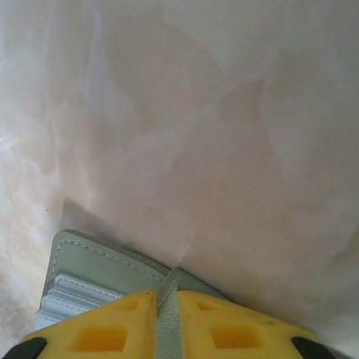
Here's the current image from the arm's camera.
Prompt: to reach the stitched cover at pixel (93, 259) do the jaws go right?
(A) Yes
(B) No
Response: B

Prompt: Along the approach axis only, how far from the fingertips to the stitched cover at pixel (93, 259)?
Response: 13 millimetres.

